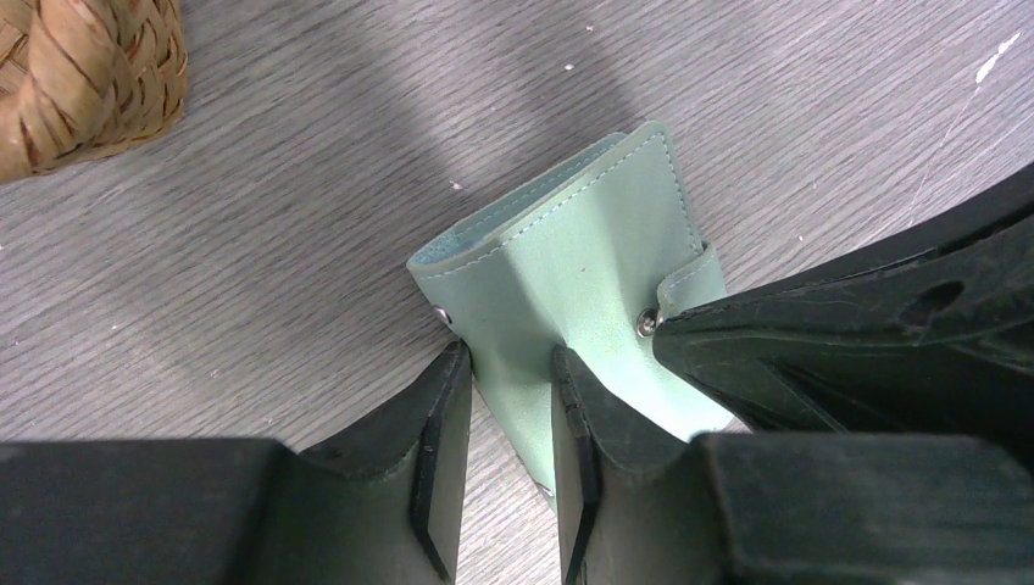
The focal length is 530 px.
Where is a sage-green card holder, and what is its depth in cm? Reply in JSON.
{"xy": [583, 252], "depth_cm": 13.7}
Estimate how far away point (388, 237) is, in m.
0.138
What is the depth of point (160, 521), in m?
0.031
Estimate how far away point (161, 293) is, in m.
0.122
